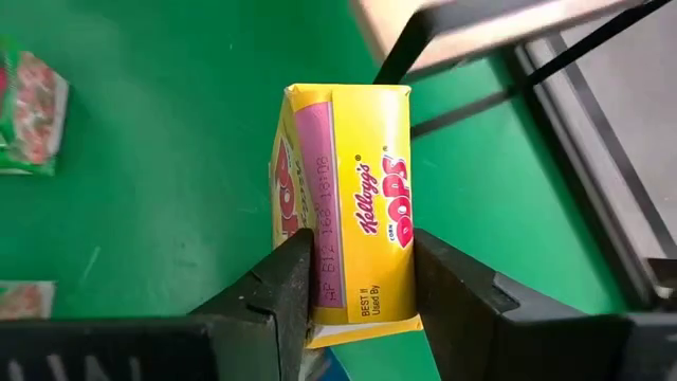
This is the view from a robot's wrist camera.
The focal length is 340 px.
Operator: So how far away from us is the spot at pixel (181, 142) in this picture? Report lengths in centimeters. Roughly is fine. Leave out the unit.
Robot: 26
Operator: So how far away from us is the spot at pixel (646, 343) in this picture? Report lengths in centimeters. Roughly is fine. Leave out the unit.
Robot: 3
Operator: So how far away from us is the spot at pixel (656, 327) in this picture? Report lengths in centimeters. Roughly is fine. Leave out the unit.
Robot: 3
Operator: So how far away from us is the spot at pixel (665, 302) in this picture? Report lengths in centimeters. Roughly is fine. Leave out the unit.
Robot: 30
Operator: So how far away from us is the spot at pixel (527, 194) in this picture? Report lengths in centimeters. Roughly is fine. Leave out the unit.
Robot: 31
Operator: So how far away from us is the spot at pixel (66, 38) in this picture? Report lengths in centimeters. Roughly is fine. Leave out the unit.
Robot: 26
Operator: Give me the depth of the spot at pixel (614, 283). Report lengths in centimeters. Roughly is fine. Leave out the unit.
Robot: 31
